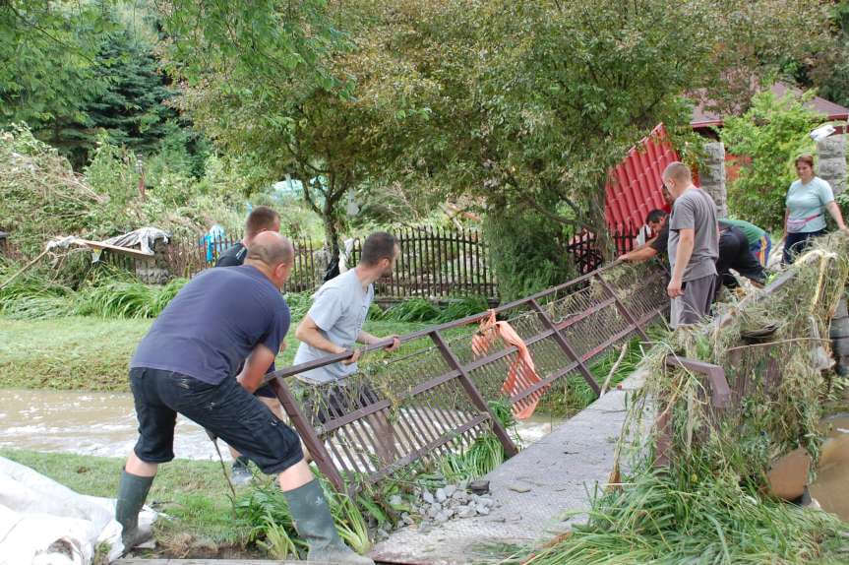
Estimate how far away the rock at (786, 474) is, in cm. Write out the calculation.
Endpoints: (791, 450), (791, 499)
Real size ~ 26.6 cm
Size in the image = 499 - 450 = 49 px
Focal length ~ 870 px
Distance = focal length * real size / size in the image = 870 * 26.6 / 49 = 472.3 cm
